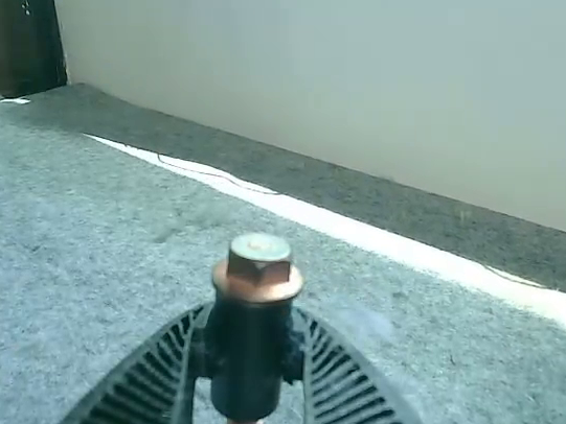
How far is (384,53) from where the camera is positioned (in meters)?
0.459

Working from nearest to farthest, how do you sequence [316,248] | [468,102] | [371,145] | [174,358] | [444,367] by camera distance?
[174,358]
[444,367]
[316,248]
[468,102]
[371,145]

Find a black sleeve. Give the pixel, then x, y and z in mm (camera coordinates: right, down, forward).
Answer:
(245, 361), at (-9, 35, 108)

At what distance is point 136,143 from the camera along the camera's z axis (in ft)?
1.817

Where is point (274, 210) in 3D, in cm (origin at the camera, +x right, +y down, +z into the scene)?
(-0.8, -0.1, 43.5)

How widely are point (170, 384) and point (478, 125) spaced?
1.367ft

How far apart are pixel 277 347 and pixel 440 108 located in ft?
1.296

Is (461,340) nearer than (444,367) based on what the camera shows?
No

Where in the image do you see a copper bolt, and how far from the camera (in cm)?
[257, 267], 10.0 cm

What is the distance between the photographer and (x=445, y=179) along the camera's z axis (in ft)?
1.558

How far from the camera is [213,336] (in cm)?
11.0

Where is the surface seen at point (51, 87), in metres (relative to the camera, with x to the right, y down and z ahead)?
(-0.358, -0.193, 0.734)

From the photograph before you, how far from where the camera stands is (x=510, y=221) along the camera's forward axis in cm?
44.2

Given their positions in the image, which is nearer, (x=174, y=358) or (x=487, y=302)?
(x=174, y=358)

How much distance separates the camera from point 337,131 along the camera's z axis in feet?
1.704

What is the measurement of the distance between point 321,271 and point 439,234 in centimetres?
12.5

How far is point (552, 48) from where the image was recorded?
38.3 centimetres

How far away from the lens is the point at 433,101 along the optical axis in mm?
452

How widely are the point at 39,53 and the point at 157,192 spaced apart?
0.411m
